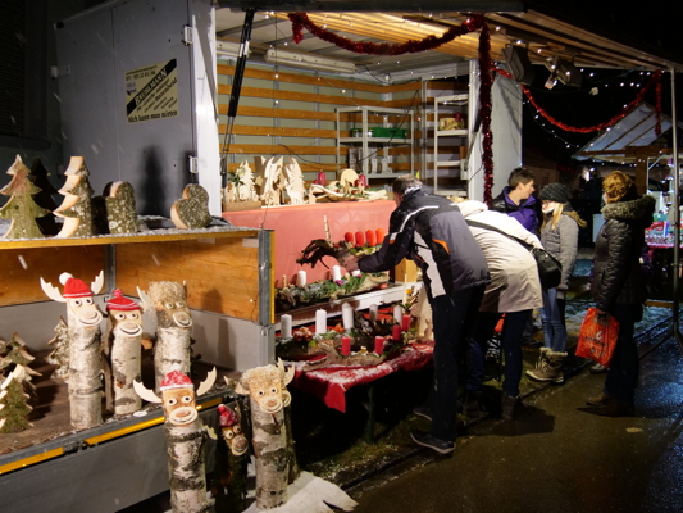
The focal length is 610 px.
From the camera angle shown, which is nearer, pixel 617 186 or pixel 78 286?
pixel 78 286

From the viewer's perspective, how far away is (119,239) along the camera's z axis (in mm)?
2983

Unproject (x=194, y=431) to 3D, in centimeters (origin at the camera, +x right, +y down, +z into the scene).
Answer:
(-71, 84, 293)

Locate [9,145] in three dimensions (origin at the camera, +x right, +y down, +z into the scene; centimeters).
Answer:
(-257, -86, 472)

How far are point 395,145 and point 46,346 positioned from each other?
6.73m

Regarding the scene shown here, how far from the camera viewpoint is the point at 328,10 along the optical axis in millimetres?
4747

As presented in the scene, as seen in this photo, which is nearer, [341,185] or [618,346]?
[618,346]

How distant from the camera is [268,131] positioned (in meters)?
8.67

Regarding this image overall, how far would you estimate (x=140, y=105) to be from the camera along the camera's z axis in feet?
15.2

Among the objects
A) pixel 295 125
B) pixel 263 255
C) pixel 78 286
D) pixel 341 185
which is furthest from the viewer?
pixel 295 125

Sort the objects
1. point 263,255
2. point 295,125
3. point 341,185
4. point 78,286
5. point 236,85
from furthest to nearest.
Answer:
point 295,125 > point 341,185 > point 236,85 > point 263,255 > point 78,286

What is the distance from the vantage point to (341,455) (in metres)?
4.34

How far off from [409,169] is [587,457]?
6.28 metres

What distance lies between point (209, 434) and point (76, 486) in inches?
25.7

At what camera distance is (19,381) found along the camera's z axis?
118 inches

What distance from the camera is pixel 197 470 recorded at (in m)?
2.96

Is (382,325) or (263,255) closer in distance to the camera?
(263,255)

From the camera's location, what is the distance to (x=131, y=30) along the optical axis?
4.59m

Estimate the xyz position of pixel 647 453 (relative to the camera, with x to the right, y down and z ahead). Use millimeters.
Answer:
(2273, 1460, 4478)

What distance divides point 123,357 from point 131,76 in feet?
8.26

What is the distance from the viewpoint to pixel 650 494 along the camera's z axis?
12.8 ft

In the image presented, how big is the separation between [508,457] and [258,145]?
570 cm

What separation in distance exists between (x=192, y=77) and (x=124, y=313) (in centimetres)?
188
